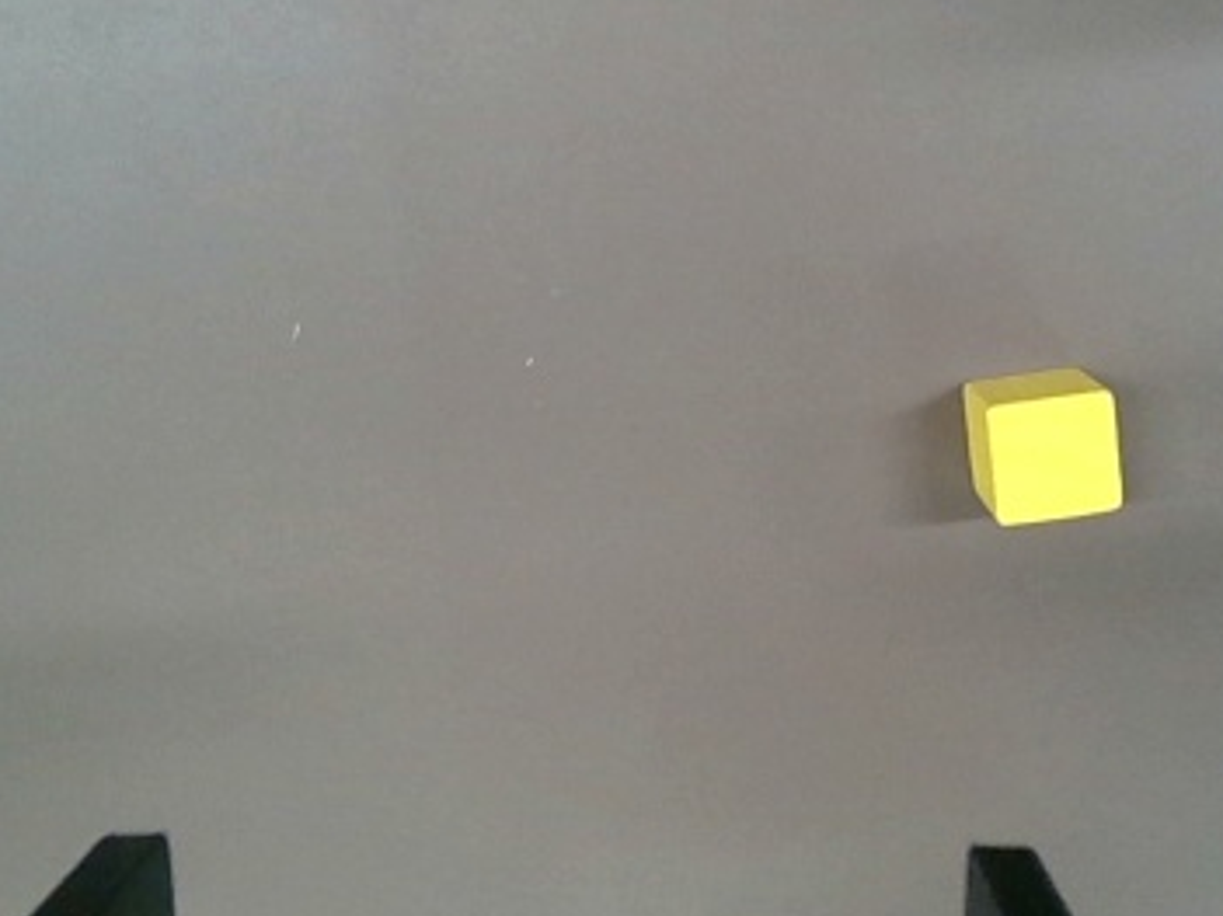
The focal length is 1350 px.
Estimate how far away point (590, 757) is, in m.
0.604
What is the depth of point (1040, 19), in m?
0.535
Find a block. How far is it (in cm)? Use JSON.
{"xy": [1047, 447], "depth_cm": 52.4}
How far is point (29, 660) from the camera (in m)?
0.599
